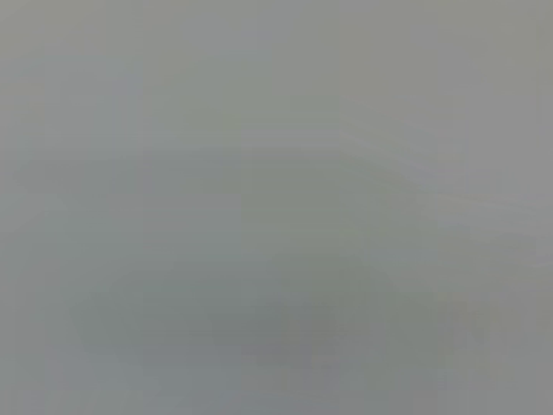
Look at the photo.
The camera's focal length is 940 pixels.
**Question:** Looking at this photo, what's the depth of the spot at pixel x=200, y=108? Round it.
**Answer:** Approximately 55 centimeters.

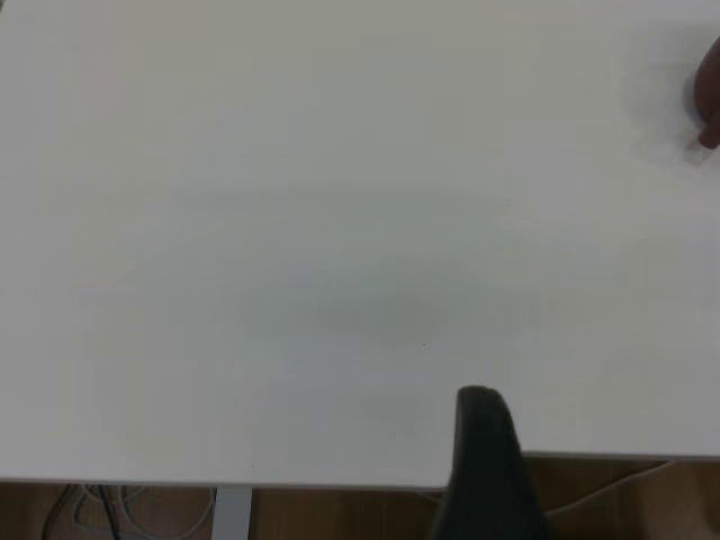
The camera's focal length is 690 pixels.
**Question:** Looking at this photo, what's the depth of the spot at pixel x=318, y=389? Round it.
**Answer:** Approximately 47 centimeters.

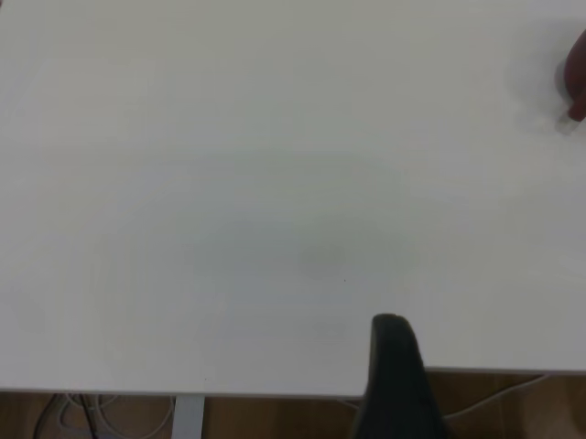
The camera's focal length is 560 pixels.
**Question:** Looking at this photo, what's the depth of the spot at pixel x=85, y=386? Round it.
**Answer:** Approximately 44 centimeters.

